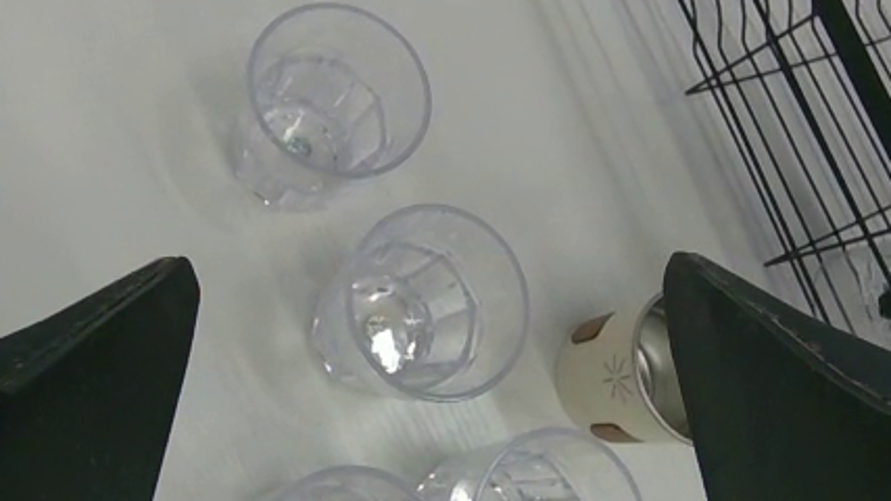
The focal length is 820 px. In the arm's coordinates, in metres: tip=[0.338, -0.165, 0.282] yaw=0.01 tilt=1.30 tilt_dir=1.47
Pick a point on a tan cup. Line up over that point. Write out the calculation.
Tan cup: pixel (616, 380)
Spot straight below the gripper: (224, 427)
Error right in the picture ≈ 0.175 m
Error up in the picture ≈ 0.024 m
Picture right, in the arm's axes = (cos(yaw), sin(yaw)) = (cos(0.01), sin(0.01)) = (1.000, 0.010)
Picture up, in the arm's axes = (-sin(yaw), cos(yaw)) = (-0.010, 1.000)
Move = error right × picture right + error up × picture up = 0.175 × (1.000, 0.010) + 0.024 × (-0.010, 1.000) = (0.175, 0.026) m
Target = tip + move = (0.338, -0.165) + (0.175, 0.026) = (0.513, -0.139) m
Distance to move = √(0.175² + 0.026²) = 0.177 m
Lined up before moving (within 0.02 m)? 0.177 ≥ 0.02, so no
